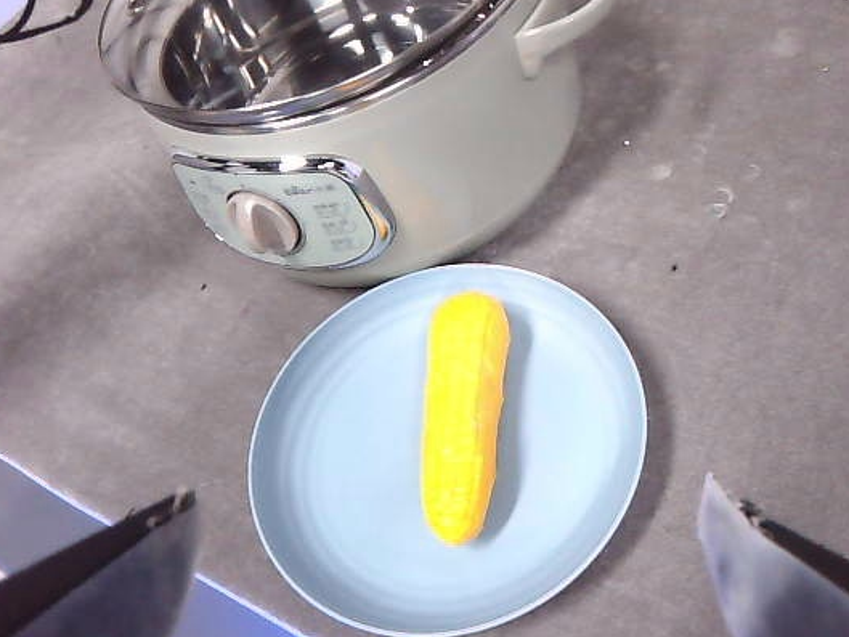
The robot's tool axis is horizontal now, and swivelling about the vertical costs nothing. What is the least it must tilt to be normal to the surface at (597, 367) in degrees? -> 63°.
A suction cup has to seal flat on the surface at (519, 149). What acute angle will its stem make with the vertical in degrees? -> 90°.
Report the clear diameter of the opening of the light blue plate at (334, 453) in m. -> 0.19 m.
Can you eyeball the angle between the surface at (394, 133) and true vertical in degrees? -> 6°.
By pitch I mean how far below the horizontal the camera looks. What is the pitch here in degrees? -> 51°.
